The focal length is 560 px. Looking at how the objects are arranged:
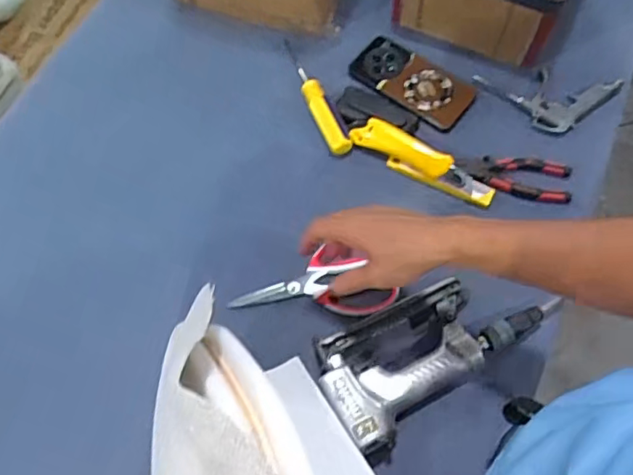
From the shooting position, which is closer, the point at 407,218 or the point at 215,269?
the point at 407,218

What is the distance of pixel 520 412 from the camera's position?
0.473 metres

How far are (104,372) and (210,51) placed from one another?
426 millimetres

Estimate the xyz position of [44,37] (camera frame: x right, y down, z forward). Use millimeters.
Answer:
(-833, -612, 1716)

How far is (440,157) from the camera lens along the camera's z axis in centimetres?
67.8

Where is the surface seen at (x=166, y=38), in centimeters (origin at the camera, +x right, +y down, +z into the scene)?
(-19.3, -25.6, 72.3)

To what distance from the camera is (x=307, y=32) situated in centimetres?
79.4

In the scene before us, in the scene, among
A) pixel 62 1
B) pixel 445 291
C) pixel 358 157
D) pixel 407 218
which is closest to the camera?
pixel 407 218

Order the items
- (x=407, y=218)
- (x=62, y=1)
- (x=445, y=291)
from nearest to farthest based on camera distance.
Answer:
(x=407, y=218), (x=445, y=291), (x=62, y=1)

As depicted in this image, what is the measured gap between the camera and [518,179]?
2.245 ft

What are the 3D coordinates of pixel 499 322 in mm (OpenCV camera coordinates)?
(199, 93, 610)

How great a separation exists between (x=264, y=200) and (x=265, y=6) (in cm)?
26.6

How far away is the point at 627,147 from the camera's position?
147.9 centimetres

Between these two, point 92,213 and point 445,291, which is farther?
point 92,213

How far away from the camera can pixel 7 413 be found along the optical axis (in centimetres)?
62.2

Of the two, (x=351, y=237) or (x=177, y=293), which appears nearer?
(x=351, y=237)

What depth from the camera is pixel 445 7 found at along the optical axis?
70.8 cm

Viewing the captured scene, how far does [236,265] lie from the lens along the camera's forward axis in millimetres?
740

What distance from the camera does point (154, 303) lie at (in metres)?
0.709

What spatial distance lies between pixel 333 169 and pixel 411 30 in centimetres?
23.0

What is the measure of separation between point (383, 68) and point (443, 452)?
0.491 m

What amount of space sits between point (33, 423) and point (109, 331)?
0.416ft

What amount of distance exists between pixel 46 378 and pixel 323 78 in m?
0.513
